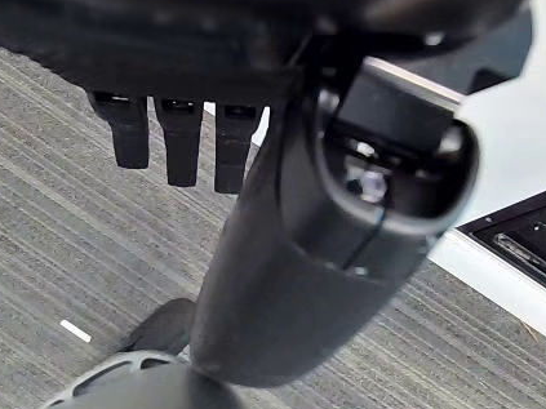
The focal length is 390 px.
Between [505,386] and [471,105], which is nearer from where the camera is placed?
[471,105]

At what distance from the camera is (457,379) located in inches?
24.67

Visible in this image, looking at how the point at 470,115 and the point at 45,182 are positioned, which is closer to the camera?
the point at 470,115

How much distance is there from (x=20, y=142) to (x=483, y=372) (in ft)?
2.642

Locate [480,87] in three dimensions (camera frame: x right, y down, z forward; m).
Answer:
(0.027, -0.016, 0.053)

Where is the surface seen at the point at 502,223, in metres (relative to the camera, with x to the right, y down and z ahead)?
(0.311, 0.026, 0.552)

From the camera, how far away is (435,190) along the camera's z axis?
0.053 meters

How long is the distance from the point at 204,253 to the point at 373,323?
0.940ft

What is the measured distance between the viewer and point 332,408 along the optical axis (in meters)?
0.580

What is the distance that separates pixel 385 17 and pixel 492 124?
43.2 centimetres

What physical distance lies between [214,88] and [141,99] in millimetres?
36

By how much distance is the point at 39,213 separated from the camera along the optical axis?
1.865 ft

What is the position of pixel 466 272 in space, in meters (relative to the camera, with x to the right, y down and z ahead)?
(0.316, 0.111, 0.666)

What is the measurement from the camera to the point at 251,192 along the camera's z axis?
0.067 metres

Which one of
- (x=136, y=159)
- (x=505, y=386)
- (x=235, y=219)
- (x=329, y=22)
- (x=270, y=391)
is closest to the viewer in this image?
(x=329, y=22)

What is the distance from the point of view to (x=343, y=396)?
58.8 cm

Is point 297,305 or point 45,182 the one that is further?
point 45,182

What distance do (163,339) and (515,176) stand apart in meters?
0.499

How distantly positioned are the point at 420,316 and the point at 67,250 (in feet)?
1.823

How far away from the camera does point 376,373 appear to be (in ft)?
1.988

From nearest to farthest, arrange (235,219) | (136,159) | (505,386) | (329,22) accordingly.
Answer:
(329,22) < (235,219) < (136,159) < (505,386)

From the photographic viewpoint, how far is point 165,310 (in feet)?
1.895

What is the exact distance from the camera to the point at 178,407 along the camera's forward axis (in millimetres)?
72
